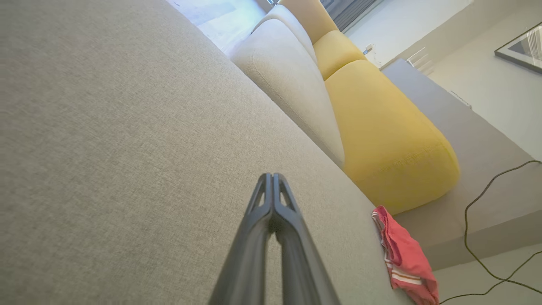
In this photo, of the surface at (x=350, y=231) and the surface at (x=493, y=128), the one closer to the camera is the surface at (x=350, y=231).
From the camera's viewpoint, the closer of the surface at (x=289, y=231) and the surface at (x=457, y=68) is the surface at (x=289, y=231).
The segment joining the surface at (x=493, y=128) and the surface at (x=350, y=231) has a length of 96.1 cm.
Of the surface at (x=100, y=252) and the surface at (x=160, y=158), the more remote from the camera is the surface at (x=160, y=158).
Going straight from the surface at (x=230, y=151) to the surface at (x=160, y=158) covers 8.5 cm.
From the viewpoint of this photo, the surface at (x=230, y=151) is 25.0 cm away.
